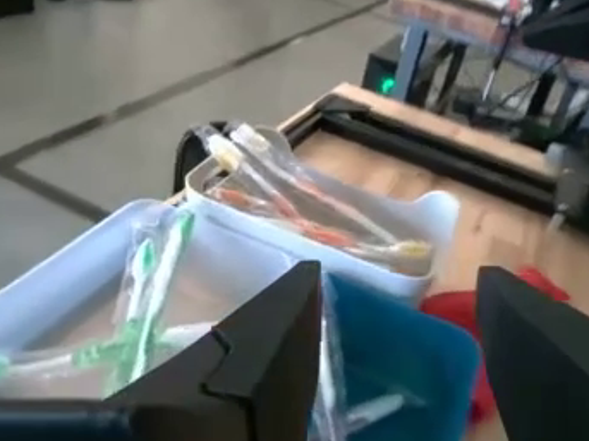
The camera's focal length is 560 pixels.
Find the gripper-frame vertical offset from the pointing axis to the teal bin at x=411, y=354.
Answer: Move the gripper 16.6 cm down.
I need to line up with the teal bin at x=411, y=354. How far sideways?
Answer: It's 2.8 cm right.
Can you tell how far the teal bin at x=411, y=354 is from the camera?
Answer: I'd estimate 36.9 cm.
